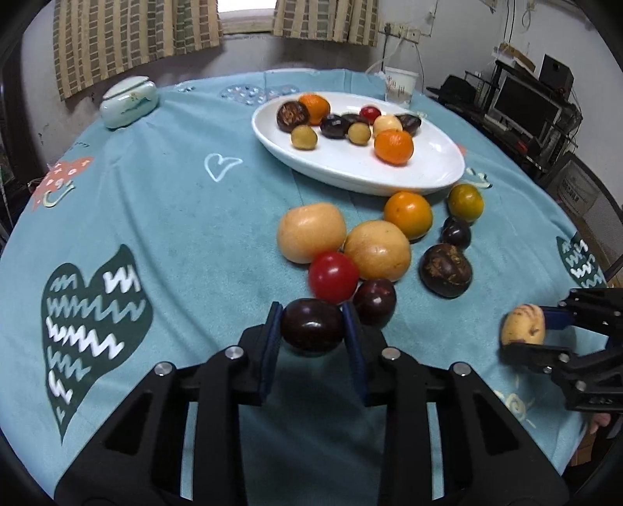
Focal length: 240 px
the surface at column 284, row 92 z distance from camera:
413 mm.
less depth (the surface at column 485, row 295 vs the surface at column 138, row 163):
The surface at column 485, row 295.
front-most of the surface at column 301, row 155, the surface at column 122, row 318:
The surface at column 122, row 318.
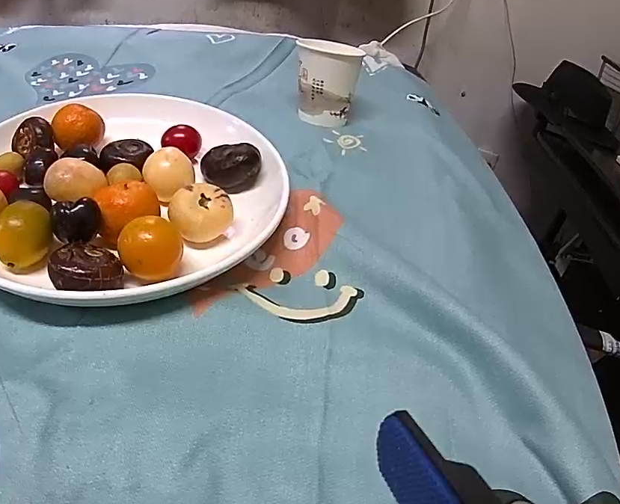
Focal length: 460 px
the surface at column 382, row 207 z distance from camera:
363 mm.
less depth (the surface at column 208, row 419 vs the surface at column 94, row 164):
The surface at column 208, row 419.
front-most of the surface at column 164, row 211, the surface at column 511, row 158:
The surface at column 164, row 211.
